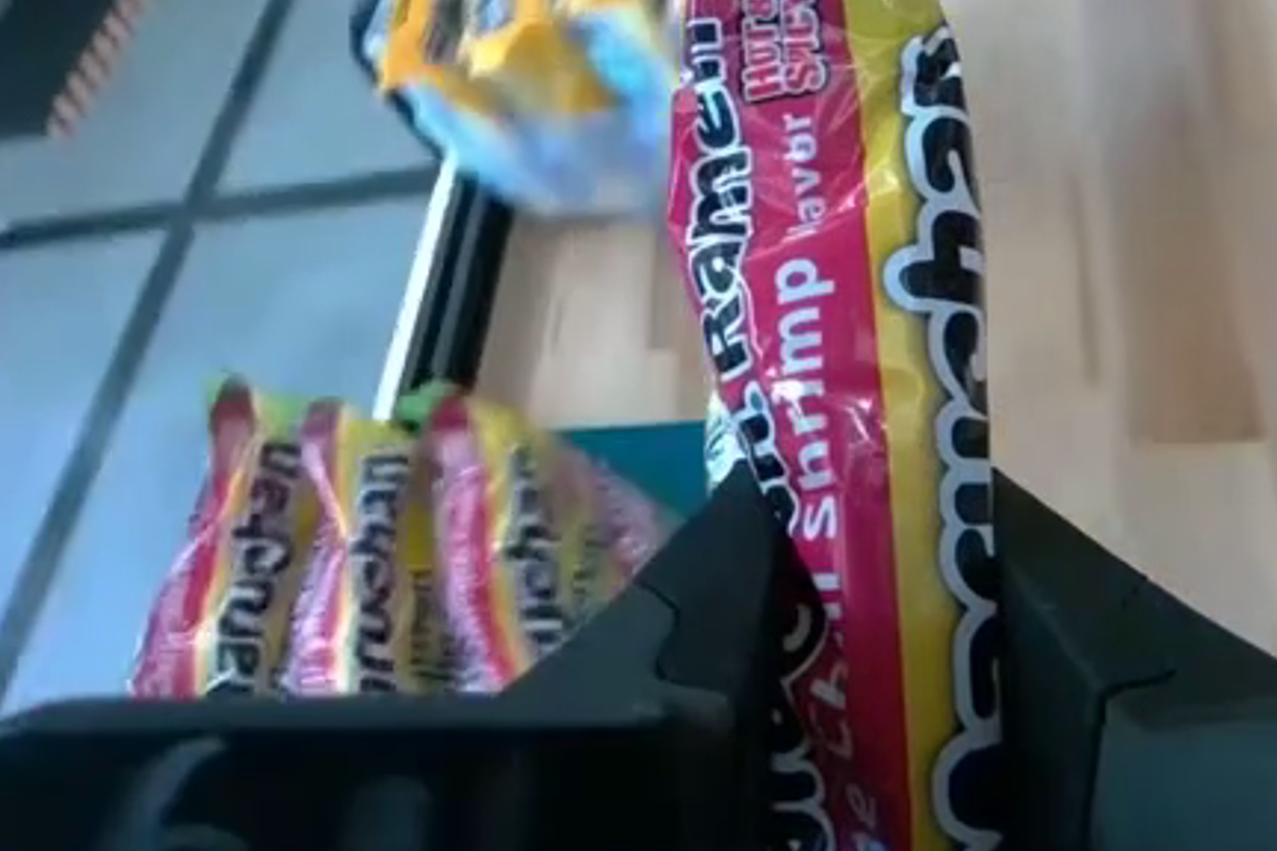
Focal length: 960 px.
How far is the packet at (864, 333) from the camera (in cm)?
9.0
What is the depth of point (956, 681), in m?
0.080
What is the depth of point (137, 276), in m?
1.882
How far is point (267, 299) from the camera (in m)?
1.747
